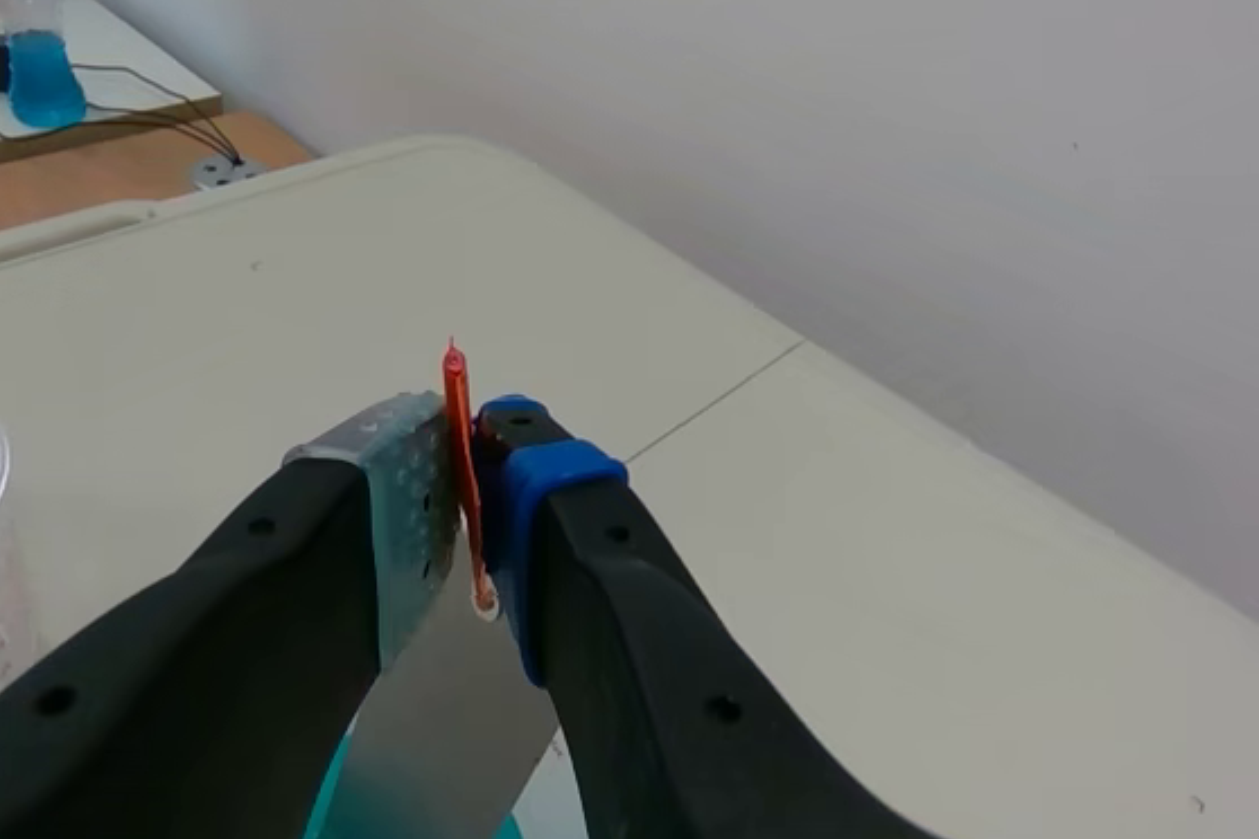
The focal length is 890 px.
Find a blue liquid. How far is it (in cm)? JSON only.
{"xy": [48, 100], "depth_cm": 87.3}
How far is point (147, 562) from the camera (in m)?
0.305
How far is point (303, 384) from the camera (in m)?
0.382
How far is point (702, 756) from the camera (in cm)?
6.0
